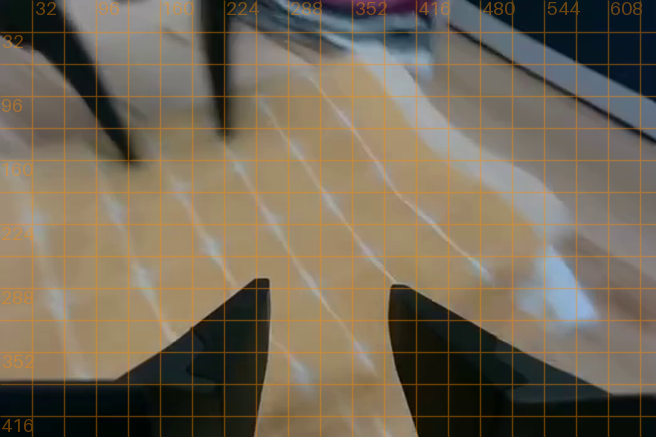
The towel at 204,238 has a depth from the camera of 173 millimeters.
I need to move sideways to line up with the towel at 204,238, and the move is 48 millimeters left.
